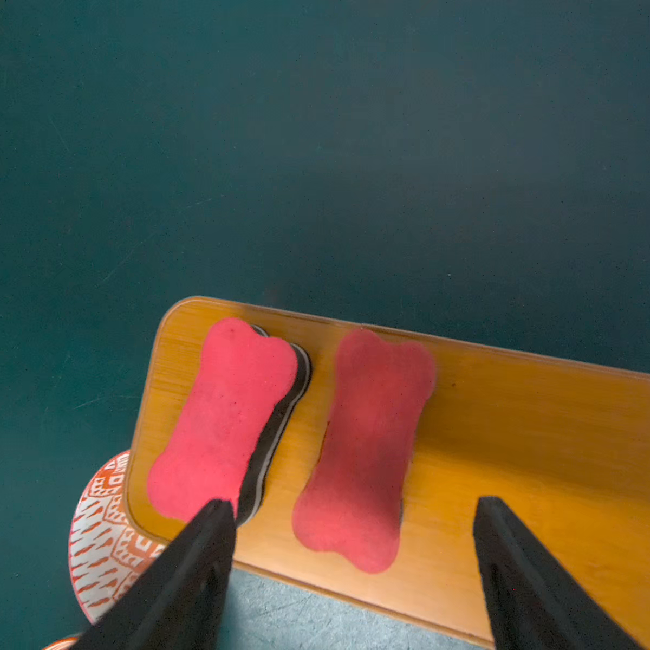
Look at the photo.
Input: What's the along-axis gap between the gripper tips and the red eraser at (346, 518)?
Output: 17 mm.
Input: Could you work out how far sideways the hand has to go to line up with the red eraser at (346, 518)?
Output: 3 mm left.
